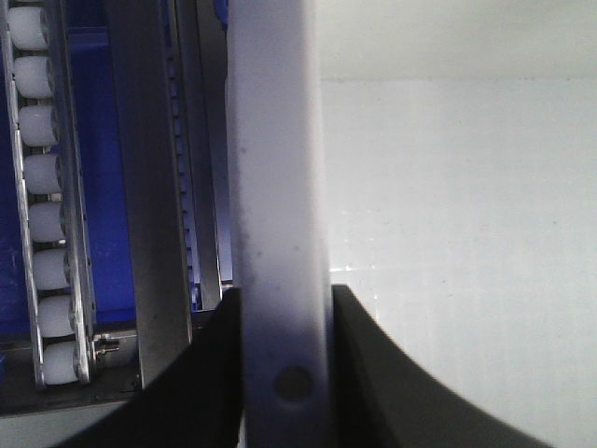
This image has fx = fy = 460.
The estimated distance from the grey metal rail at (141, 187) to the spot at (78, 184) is 6.5 centimeters.
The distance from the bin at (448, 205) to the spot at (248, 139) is 23.0 centimeters.
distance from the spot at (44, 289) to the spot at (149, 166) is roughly 11.7 centimeters
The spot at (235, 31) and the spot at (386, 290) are 24.6 centimeters apart.
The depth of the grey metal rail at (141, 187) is 31.2 centimeters.
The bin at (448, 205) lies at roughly 29.2 centimeters from the camera.
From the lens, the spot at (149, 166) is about 31.3 centimeters away.
